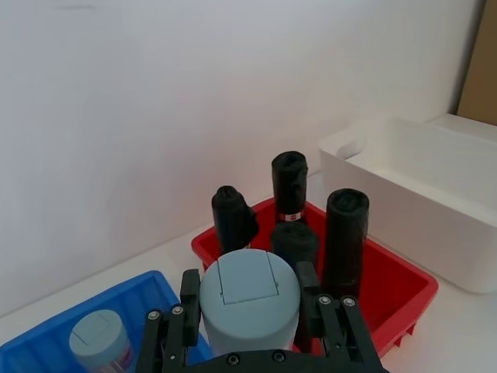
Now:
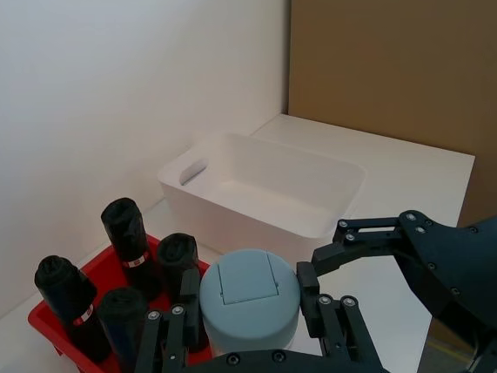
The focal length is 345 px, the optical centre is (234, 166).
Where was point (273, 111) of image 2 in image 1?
[440, 110]
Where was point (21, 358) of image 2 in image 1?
[176, 280]
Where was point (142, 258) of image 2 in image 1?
[298, 214]
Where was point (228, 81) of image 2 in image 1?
[396, 67]
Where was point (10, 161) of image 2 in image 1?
[196, 106]
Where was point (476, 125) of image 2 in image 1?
out of view
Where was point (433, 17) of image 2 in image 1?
out of view
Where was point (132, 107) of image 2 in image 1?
[301, 77]
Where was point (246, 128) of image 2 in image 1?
[405, 122]
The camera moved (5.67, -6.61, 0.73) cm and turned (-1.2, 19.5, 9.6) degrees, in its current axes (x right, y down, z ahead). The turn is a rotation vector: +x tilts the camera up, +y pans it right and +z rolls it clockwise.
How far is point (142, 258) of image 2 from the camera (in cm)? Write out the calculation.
Same point in image 1: (298, 214)
Lens distortion: small
Corrected for the turn = (298, 214) rotated by (1.2, -19.5, -9.6) degrees = (186, 205)
Disparity in y = 205 − 258 = -53 px
Pixels from centre = 205 − 166 = 39 px
Depth = (focal length × move down − pixels from centre × move ahead) ÷ disparity = (345 × (-6.61) − 39 × 0.73) ÷ (-53) = (-2280.45 − 28.47) ÷ (-53) = -2308.92 ÷ (-53) = 43.6 cm
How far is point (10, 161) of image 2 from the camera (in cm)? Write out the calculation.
Same point in image 1: (196, 106)
Lens distortion: small
Corrected for the turn = (196, 106) rotated by (1.2, -19.5, -9.6) degrees = (56, 110)
Disparity in y = 110 − 161 = -51 px
Pixels from centre = 110 − 166 = -56 px
Depth = (focal length × move down − pixels from centre × move ahead) ÷ disparity = (345 × (-6.61) − (-56) × 0.73) ÷ (-51) = (-2280.45 − (-40.88)) ÷ (-51) = -2239.57 ÷ (-51) = 43.9 cm
